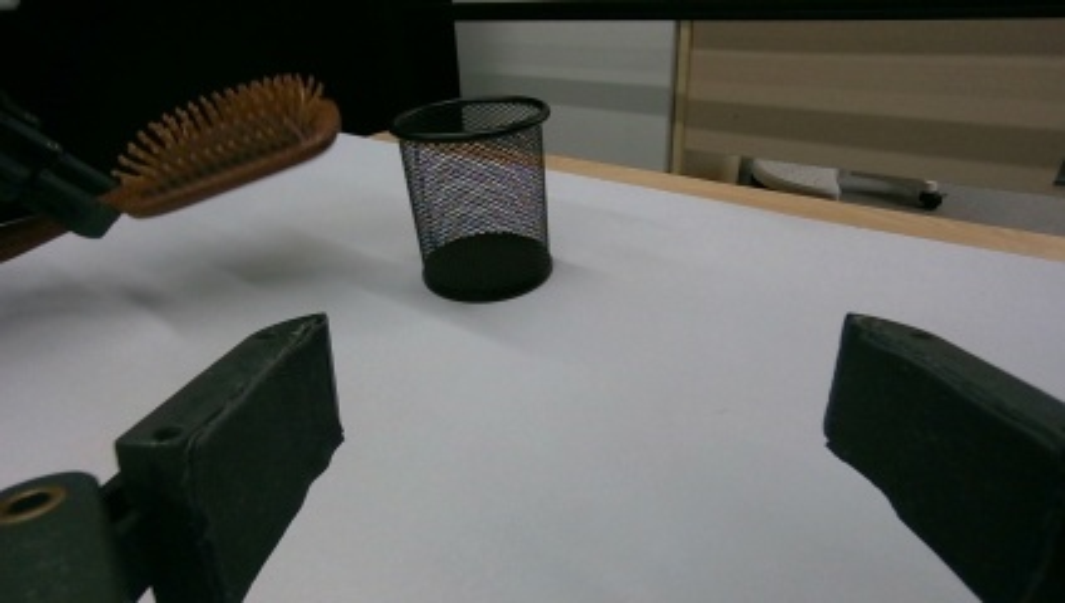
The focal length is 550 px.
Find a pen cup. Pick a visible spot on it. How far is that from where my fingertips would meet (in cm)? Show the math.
Where the fingertips would meet: at (573, 342), depth ≈ 11.2 cm
Pen cup: at (481, 192), depth ≈ 29.0 cm
Forward = object depth − fingertip depth = 29.0 − 11.2 = 17.8 cm
Right of the fingertips ≈ -3.5 cm
Down from the fingertips ≈ -6.7 cm
Straight-line distance = √(forward² + right² + down²) = √(17.8² + (-3.5)² + (-6.7)²) = 19.3 cm
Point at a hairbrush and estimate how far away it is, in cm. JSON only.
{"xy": [229, 141], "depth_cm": 31.5}
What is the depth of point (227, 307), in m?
0.333
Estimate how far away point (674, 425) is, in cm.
22.8
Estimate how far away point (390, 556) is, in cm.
18.4
